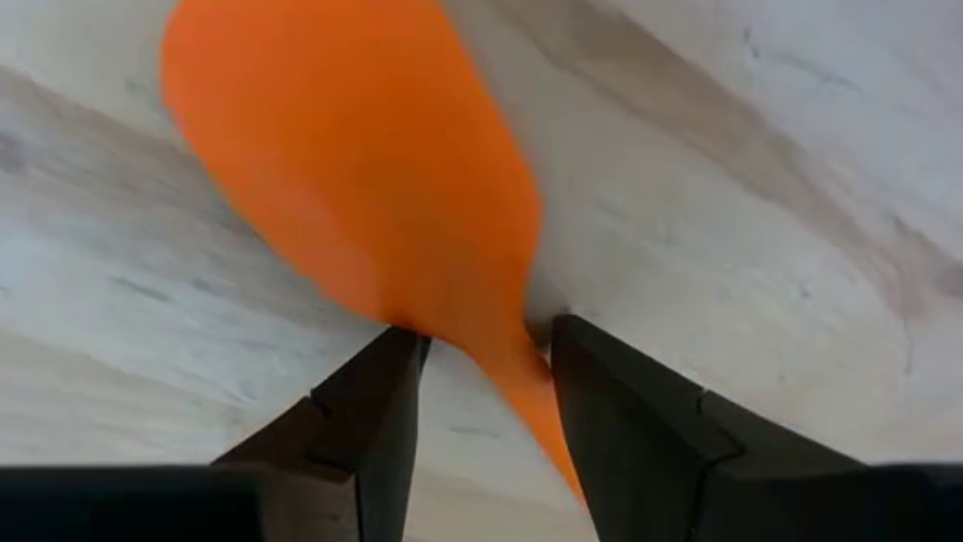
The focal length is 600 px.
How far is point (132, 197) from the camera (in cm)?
8.5
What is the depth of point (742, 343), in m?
0.11
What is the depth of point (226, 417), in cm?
11.0
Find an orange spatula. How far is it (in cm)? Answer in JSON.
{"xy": [331, 104], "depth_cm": 7.8}
